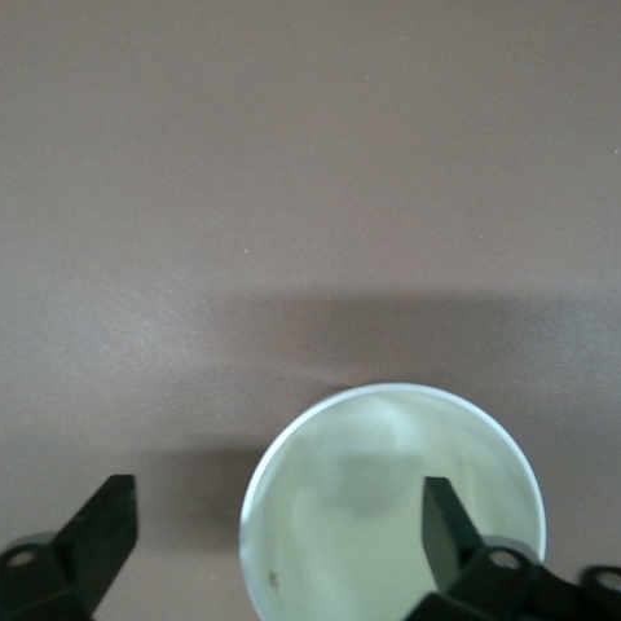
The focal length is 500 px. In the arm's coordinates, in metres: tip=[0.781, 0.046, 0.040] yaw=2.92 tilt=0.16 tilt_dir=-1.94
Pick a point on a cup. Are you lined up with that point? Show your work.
Cup: pixel (330, 514)
Spot straight below the gripper: (282, 480)
Error right in the image ≈ 0.019 m
Error up in the image ≈ -0.014 m
Image right, in the arm's axes = (cos(yaw), sin(yaw)) = (cos(2.92), sin(2.92)) = (-0.976, 0.220)
Image up, in the arm's axes = (-sin(yaw), cos(yaw)) = (-0.220, -0.976)
Move = error right × image right + error up × image up = 0.019 × (-0.976, 0.220) + (-0.014) × (-0.220, -0.976) = (-0.015, 0.018) m
New position = tip + move = (0.781, 0.046) + (-0.015, 0.018) = (0.766, 0.064) m
Distance to move = √((-0.015)² + 0.018²) = 0.023 m
Lined up (within 0.02 m)? 0.023 ≥ 0.02, so no
